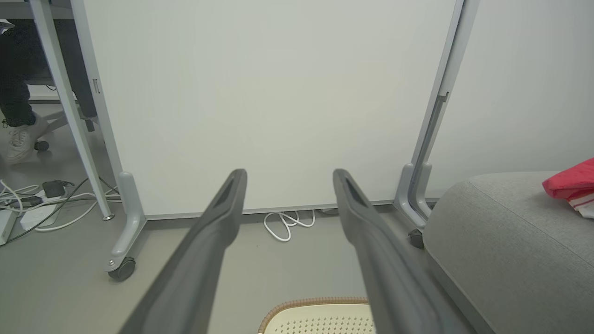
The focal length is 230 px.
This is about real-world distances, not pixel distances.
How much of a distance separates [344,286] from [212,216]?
67.9 centimetres

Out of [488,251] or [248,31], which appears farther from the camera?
[248,31]

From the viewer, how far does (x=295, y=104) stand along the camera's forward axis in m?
0.67

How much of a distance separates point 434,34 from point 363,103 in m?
0.28

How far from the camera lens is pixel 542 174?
1.819 ft

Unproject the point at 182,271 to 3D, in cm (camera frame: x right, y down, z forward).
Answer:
(-3.1, 2.8, 6.2)

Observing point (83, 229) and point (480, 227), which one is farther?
point (83, 229)

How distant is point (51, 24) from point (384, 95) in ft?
3.21

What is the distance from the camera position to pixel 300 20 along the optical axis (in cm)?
57.2

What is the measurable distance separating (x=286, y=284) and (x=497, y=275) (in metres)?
0.49

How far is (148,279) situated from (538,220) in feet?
3.02

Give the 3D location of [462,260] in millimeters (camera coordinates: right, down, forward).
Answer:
(380, 215, 514)

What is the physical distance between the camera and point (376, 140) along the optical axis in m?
0.77

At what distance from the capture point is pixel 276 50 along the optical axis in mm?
594

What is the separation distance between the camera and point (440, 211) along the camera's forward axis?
597 millimetres

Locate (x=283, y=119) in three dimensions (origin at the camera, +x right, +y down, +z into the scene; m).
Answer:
(-0.039, -0.145, 0.681)

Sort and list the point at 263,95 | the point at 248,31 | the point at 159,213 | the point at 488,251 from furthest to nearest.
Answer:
the point at 159,213
the point at 263,95
the point at 248,31
the point at 488,251

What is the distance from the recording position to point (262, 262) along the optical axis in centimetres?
71.0

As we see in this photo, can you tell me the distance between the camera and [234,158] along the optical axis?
712mm

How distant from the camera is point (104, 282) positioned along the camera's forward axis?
61.2 centimetres

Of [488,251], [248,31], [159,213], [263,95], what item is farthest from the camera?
[159,213]

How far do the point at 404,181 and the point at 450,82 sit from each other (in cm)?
37.6

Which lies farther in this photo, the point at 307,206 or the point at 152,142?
the point at 307,206
